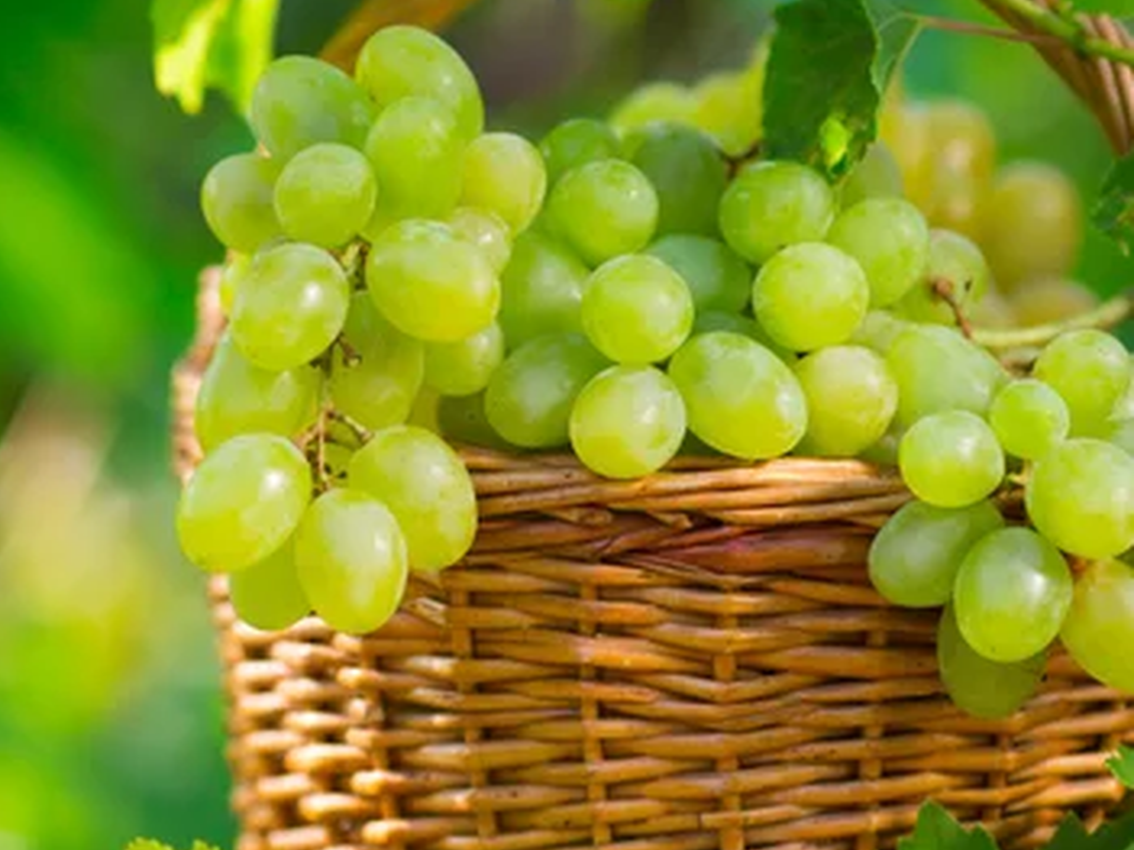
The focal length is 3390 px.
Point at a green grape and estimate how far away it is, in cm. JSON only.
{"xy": [353, 560], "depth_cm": 55.9}
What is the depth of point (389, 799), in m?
0.617
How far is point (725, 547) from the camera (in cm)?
57.8
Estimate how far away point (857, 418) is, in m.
0.596
